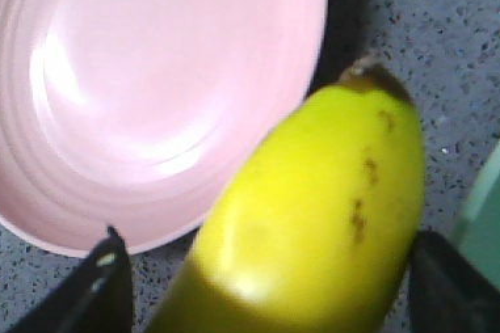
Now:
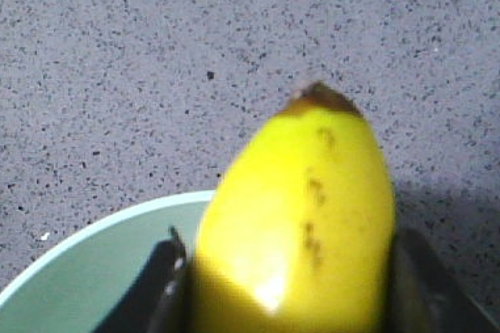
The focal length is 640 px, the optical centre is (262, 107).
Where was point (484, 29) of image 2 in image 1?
out of view
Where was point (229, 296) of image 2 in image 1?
moved
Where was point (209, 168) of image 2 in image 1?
out of view
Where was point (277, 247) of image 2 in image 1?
moved
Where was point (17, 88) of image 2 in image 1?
out of view
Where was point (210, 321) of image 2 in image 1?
on the gripper
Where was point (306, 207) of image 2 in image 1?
moved
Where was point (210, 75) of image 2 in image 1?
out of view
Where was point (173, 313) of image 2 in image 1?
on the gripper
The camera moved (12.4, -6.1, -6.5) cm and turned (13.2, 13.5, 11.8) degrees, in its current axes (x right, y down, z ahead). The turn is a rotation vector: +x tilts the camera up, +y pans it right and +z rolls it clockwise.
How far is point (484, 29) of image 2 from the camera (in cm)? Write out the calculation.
In image 1: out of view, so can't triangulate
Depth ≈ 30.0 cm
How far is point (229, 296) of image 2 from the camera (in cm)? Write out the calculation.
In image 1: it moved, so can't triangulate
Depth ≈ 9.3 cm
